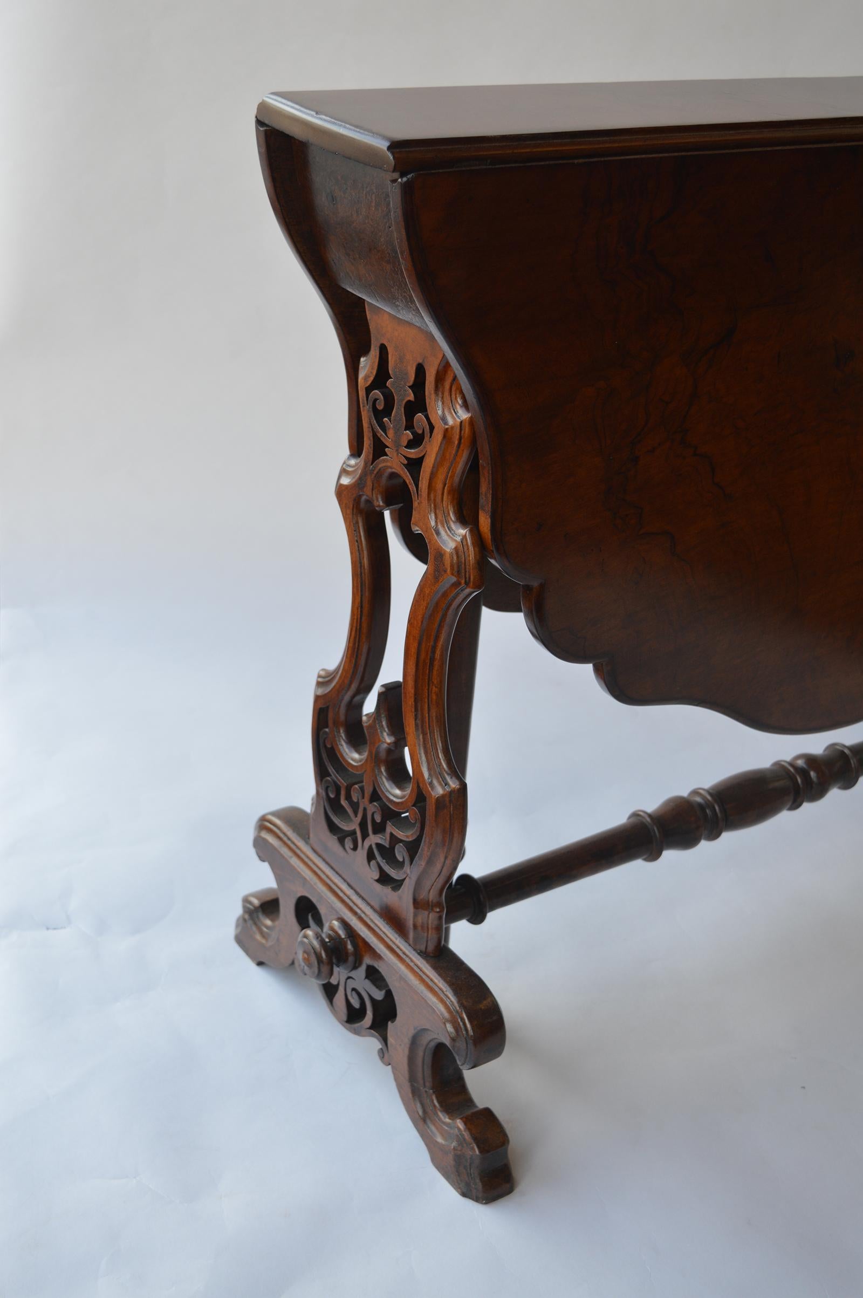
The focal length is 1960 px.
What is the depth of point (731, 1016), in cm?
148.4
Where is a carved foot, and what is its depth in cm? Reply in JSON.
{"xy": [384, 998], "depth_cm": 141.1}
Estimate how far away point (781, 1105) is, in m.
1.39
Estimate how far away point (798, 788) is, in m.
1.52
